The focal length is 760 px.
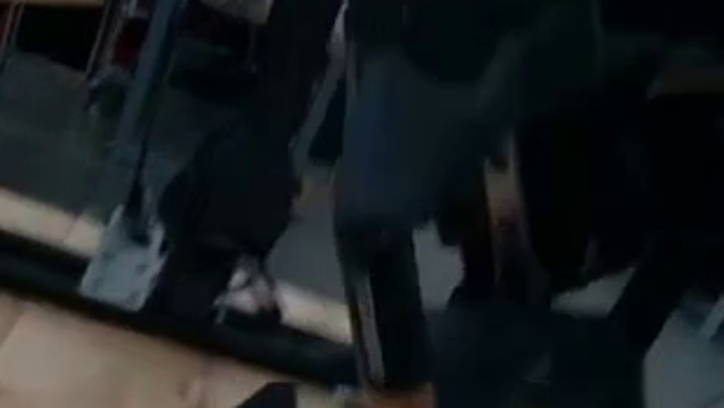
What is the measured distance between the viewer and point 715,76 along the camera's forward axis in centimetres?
19.6

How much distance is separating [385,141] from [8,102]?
12.017 ft

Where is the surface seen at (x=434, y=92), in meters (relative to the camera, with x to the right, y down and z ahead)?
(0.015, -0.023, 0.160)

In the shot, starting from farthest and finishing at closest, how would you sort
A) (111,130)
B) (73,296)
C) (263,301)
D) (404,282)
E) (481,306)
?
(111,130), (263,301), (73,296), (481,306), (404,282)

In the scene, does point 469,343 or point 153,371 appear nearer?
point 469,343

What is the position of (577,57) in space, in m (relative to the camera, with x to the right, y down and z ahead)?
(0.046, -0.031, 0.169)

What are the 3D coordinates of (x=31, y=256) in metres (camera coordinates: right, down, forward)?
(-0.260, 0.041, 0.583)

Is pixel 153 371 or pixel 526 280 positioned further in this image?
pixel 153 371

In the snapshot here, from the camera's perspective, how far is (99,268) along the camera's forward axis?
0.607 metres

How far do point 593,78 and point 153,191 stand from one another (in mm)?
583

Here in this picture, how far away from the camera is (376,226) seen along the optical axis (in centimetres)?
13.4

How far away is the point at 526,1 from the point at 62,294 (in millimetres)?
490

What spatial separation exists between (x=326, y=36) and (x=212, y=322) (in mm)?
241

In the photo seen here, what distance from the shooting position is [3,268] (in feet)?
1.828

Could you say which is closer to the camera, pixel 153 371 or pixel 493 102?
pixel 493 102

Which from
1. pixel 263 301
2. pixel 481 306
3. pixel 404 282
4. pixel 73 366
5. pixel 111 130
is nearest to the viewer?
pixel 404 282

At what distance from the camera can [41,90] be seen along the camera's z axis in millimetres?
3543

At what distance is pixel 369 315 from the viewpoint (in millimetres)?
137

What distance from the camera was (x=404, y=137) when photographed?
149 millimetres

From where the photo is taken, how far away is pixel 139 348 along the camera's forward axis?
56.3 cm

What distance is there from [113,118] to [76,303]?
10.451 feet

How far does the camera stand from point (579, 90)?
173 mm

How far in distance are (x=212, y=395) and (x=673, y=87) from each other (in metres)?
0.430
